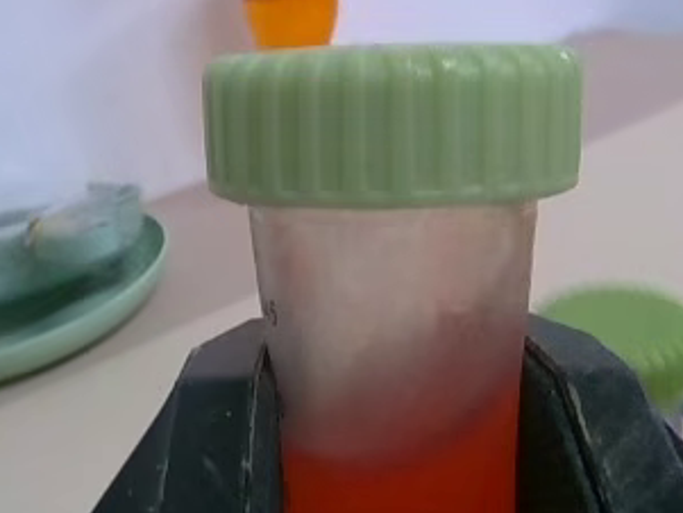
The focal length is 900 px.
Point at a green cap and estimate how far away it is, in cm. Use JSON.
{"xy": [434, 125], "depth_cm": 6.8}
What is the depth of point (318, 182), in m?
0.071
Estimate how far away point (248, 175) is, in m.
0.075
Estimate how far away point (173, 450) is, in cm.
7.1
